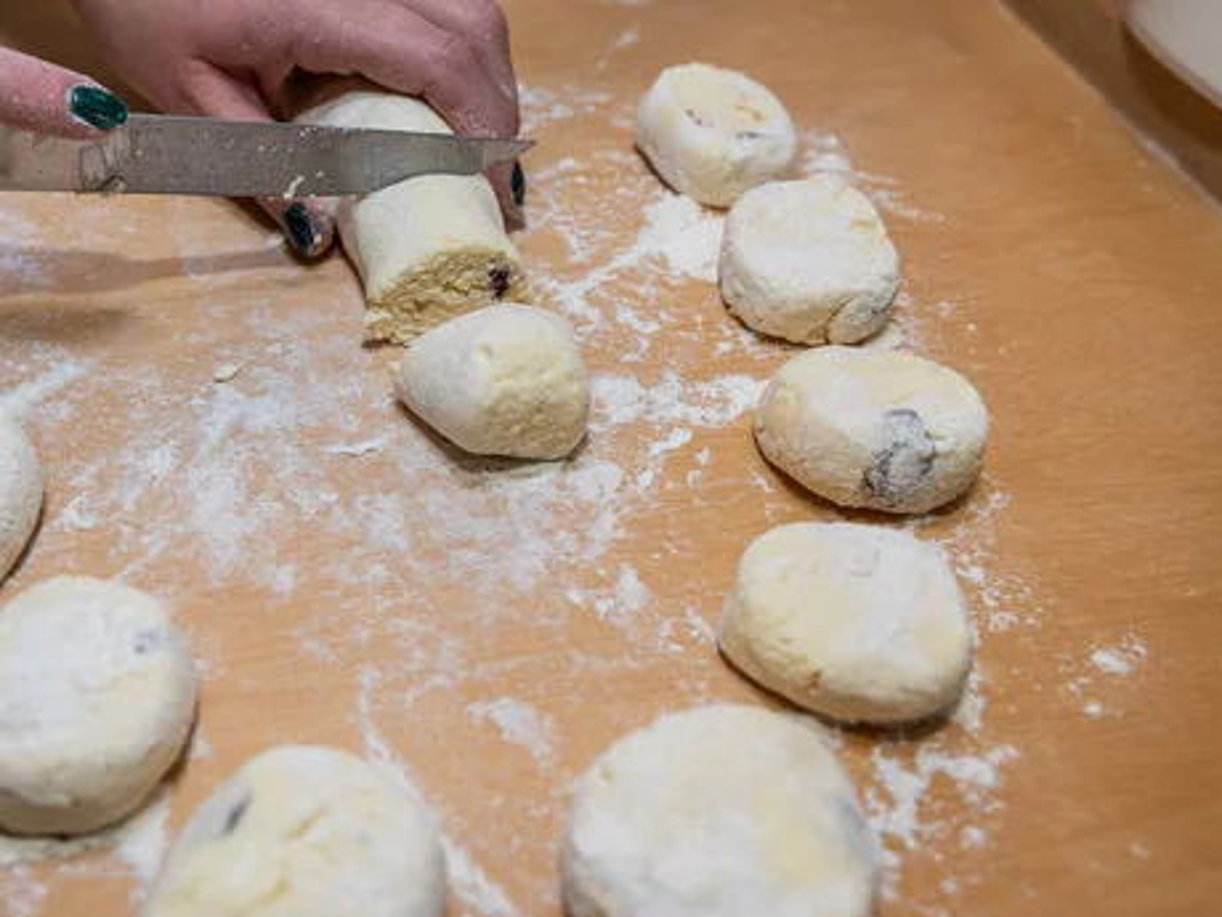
A grasp on the dough roll requires a jaw opening of about 3.7cm.
The round dough piece near (721, 865) is at a depth of 33.9cm.
The camera sees the dough roll at a depth of 43.8cm.
